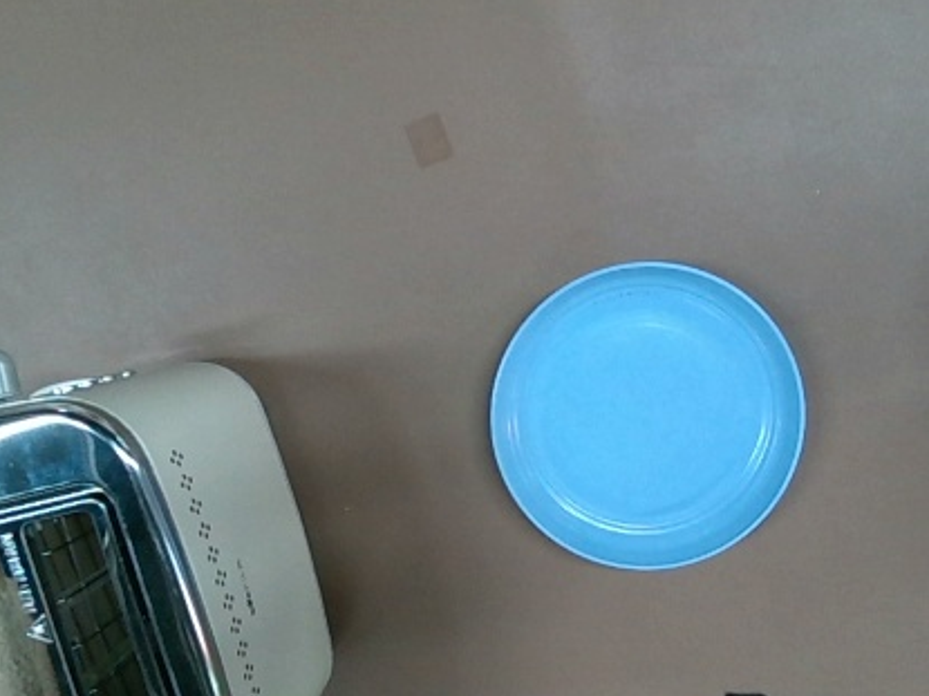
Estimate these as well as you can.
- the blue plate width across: 19.5 centimetres
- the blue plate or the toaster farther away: the blue plate
